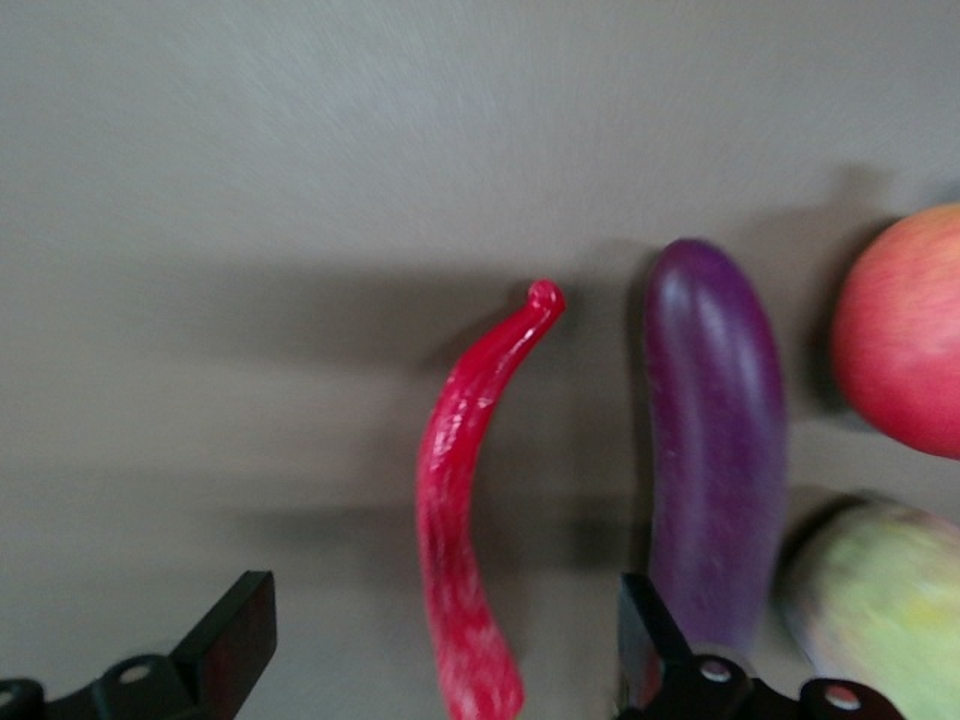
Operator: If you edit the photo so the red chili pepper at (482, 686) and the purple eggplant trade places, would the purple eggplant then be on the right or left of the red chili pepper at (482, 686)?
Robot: left
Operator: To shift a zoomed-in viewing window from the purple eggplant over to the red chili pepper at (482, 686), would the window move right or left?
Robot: left
